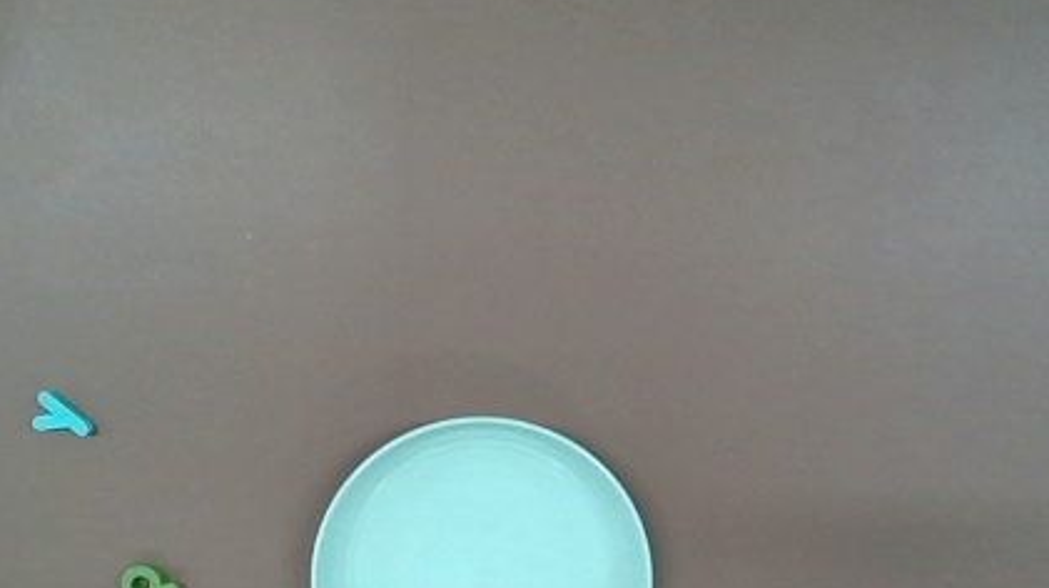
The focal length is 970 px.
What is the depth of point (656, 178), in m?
0.55
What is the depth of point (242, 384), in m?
0.57
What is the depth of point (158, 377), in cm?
56.5
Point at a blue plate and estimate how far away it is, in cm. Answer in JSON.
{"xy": [482, 556], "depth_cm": 58.0}
